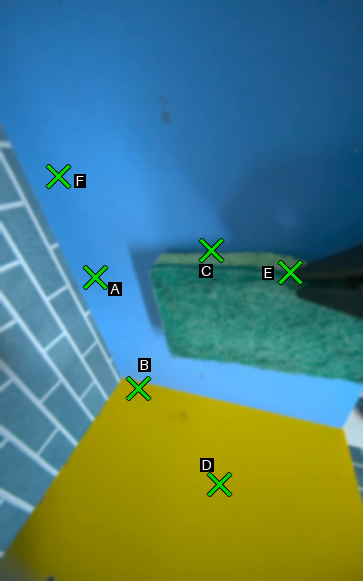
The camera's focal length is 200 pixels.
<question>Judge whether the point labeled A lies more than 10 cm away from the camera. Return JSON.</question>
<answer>{"value": true}</answer>
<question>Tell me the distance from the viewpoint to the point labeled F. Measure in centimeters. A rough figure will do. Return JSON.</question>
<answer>{"value_cm": 12}</answer>
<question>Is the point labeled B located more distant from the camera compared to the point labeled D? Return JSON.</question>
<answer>{"value": true}</answer>
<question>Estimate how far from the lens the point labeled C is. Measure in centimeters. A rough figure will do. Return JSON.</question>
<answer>{"value_cm": 12}</answer>
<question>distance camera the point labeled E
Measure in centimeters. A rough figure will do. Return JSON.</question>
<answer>{"value_cm": 9}</answer>
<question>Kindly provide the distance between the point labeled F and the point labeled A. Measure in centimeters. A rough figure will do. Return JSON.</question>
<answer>{"value_cm": 7}</answer>
